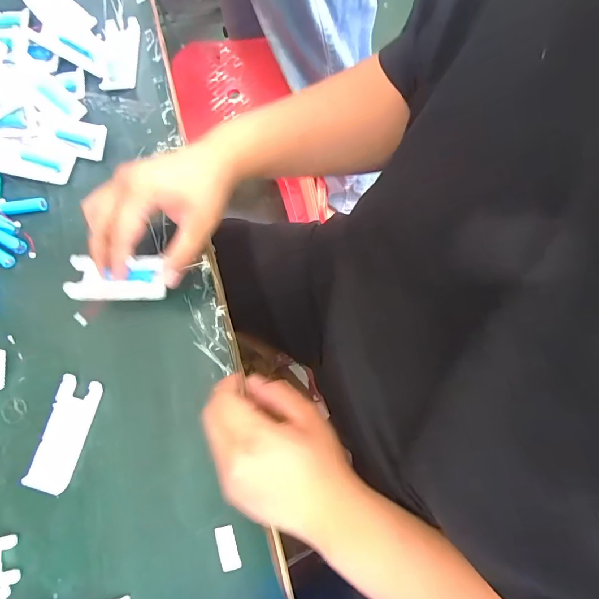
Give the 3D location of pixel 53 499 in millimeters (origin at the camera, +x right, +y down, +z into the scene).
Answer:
(-229, 187, 356)

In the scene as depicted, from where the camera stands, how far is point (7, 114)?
434 millimetres

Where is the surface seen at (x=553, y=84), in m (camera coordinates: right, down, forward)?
(0.124, -0.105, 0.189)

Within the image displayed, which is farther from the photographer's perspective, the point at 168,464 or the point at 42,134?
the point at 42,134

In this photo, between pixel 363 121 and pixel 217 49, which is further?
pixel 217 49

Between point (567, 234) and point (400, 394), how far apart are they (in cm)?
17.8

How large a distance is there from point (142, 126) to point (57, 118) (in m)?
0.099

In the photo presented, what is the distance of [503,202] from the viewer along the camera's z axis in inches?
8.58

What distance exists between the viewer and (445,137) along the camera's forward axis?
24.5 centimetres

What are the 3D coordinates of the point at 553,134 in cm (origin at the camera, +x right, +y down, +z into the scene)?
(12.6, -8.2, 19.1)

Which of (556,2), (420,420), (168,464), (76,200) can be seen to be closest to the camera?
(556,2)

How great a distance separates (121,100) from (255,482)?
1.535 ft

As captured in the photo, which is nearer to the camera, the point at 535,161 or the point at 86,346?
the point at 535,161

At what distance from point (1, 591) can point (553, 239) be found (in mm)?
506

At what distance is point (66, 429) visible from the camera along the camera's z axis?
37.0 centimetres

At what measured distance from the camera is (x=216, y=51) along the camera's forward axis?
2.773 ft

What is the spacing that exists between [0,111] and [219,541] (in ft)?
1.669

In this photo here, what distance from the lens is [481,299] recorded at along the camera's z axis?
23.4 centimetres

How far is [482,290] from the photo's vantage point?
0.765 feet

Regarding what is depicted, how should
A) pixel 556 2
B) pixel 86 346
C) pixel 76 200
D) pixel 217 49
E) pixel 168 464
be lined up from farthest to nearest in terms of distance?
pixel 217 49 → pixel 76 200 → pixel 86 346 → pixel 168 464 → pixel 556 2

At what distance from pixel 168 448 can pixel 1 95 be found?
437 mm

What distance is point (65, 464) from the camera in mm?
361

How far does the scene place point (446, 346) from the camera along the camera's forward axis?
0.857 ft
